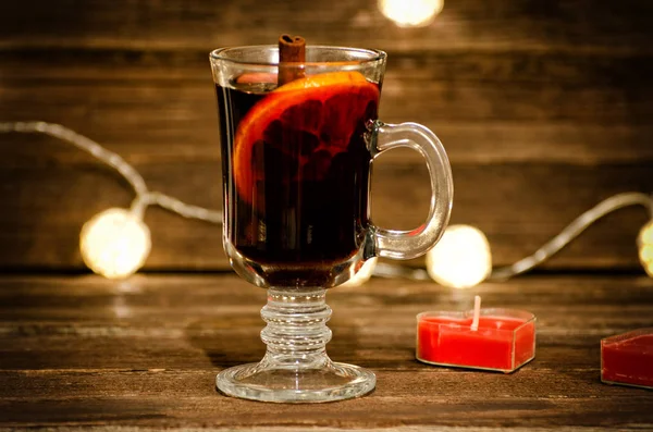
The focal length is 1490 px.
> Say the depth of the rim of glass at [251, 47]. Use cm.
64.9 cm
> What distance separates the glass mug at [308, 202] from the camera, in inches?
24.2 in
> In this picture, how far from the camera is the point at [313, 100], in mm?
602 mm
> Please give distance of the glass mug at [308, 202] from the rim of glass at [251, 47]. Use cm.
8.0 cm
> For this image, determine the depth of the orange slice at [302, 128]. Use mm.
605 mm
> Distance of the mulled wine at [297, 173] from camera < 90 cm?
yes
